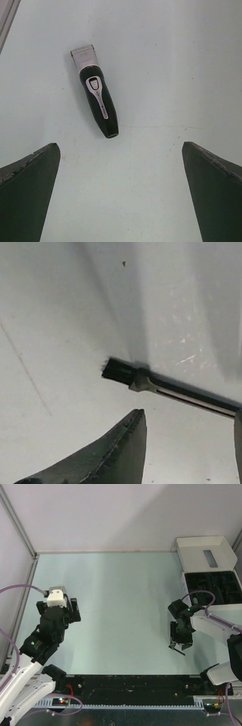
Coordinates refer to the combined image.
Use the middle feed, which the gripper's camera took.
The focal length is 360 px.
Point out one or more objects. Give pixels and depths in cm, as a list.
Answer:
- thin black stick brush (185, 392): 15.4 cm

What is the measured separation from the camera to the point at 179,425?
0.17 meters

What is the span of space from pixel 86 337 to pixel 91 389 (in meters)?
0.03

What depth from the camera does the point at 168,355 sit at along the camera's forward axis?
0.463 feet

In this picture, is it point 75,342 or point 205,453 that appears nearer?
point 75,342

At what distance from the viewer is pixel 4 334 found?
0.482 feet

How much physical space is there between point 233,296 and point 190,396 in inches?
2.10

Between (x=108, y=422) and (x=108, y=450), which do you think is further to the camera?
(x=108, y=422)

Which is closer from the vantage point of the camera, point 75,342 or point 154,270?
point 154,270

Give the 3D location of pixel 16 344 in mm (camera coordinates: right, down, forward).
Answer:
(-40, -7, 150)

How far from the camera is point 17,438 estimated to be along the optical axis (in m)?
0.20

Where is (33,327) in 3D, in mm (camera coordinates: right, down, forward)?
(-32, -13, 142)

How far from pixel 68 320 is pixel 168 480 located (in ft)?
0.42

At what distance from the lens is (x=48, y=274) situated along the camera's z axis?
0.406 feet

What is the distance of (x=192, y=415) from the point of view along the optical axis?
0.544 feet

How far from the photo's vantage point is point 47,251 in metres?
0.12

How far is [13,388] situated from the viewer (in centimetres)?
17.1

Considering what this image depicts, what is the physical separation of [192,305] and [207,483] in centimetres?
13.5
